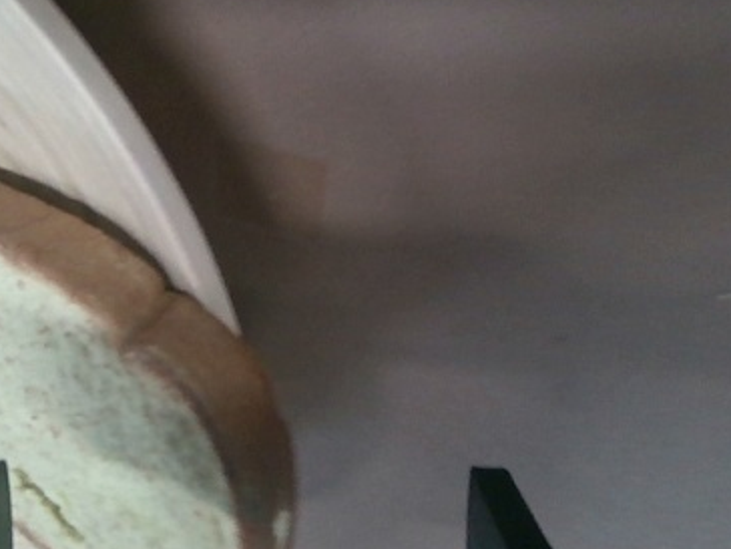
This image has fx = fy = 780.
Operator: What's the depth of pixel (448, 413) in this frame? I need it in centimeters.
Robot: 21.6 cm
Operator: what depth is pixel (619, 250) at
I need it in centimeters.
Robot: 17.7 cm
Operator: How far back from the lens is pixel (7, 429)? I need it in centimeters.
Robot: 19.6 cm
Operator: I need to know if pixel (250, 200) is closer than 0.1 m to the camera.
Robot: no
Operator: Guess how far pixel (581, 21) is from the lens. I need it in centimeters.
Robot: 15.4 cm
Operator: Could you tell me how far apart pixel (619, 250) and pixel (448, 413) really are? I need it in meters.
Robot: 0.067 m
